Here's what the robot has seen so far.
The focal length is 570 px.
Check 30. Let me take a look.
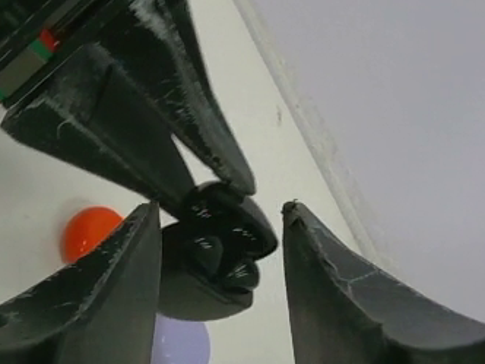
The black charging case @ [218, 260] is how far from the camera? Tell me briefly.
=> About 7.9 inches.
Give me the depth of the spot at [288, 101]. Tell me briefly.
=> 26.9 inches or so.
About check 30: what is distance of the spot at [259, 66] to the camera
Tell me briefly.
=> 26.3 inches, roughly.
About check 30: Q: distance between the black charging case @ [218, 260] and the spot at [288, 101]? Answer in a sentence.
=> I'd say 19.8 inches.
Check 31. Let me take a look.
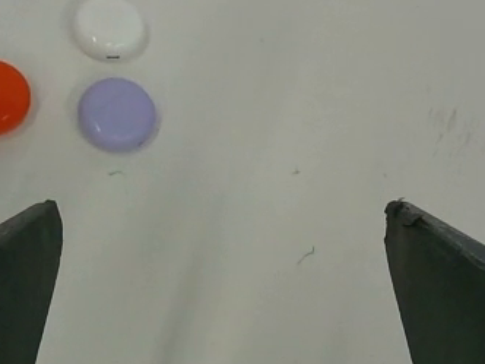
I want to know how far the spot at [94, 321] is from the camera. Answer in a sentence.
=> It's 12.9 inches away.
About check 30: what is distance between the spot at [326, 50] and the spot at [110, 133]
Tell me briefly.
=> Around 19.9 inches, point to point.
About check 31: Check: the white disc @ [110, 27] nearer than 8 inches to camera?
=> No
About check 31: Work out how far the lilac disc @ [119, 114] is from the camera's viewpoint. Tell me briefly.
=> Roughly 13.9 inches.
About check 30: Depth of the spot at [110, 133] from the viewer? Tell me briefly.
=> Maybe 7.5 inches.
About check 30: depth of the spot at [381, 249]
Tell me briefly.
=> Depth: 26.6 inches.
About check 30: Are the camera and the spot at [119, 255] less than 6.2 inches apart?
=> Yes
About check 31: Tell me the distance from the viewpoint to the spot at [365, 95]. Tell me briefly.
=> About 17.5 inches from the camera.
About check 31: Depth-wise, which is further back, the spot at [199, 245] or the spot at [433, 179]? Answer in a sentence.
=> The spot at [433, 179] sits farther back.
